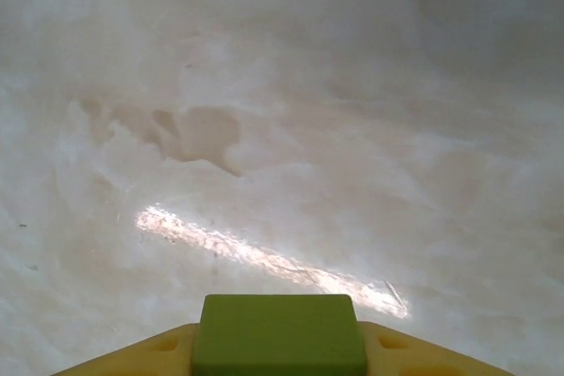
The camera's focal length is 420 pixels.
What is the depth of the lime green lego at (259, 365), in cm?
7.5
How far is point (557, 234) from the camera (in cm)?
15.8
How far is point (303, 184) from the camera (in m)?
0.17
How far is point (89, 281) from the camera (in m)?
0.22
